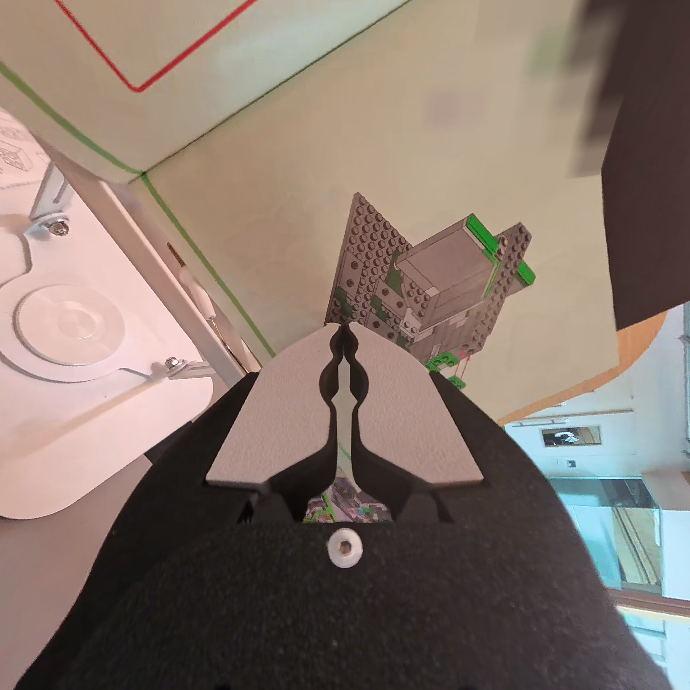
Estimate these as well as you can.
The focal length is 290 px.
Input: Does the camera see the booklet near column 298, row 187 at a greater distance than the surface at column 654, row 401? Yes or no?
Output: No.
Input: I need the actual distance from the booklet near column 298, row 187 to the surface at column 248, row 265, not the on-screen one. I need it in centimetres. Answer in a sentence.
Output: My estimate is 3.8 cm.
Input: Depth difference? the surface at column 661, row 349 vs. the surface at column 293, row 446. I need it in centimetres. Tell me briefly.
Output: Approximately 369.5 cm.
Input: Compute the depth of the surface at column 248, row 265 in camera coordinates. I need it in centimetres. Tell me briefly.
Output: Looks like 12.4 cm.
